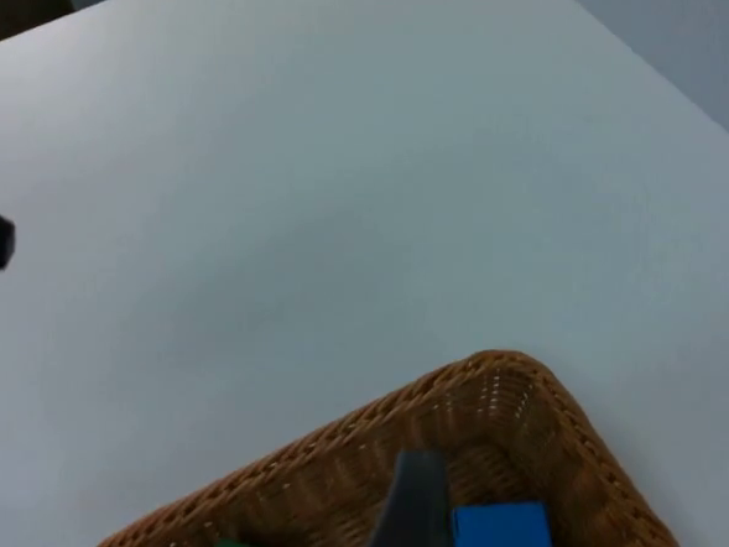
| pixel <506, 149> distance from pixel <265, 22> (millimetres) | 260 |
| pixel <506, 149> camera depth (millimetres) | 619 |
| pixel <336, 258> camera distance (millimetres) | 567 |
